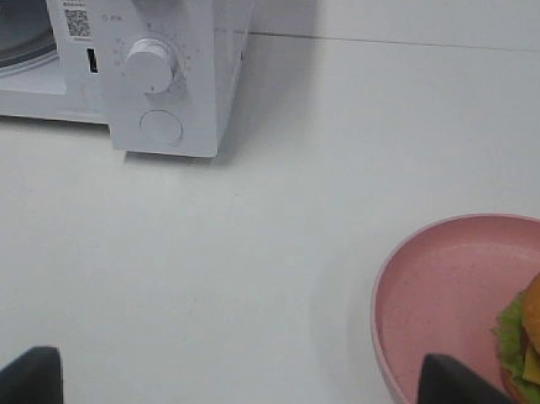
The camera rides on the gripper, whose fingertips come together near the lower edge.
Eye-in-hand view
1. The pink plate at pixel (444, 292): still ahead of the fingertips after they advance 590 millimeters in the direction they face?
No.
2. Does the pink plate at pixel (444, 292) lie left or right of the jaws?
Right.
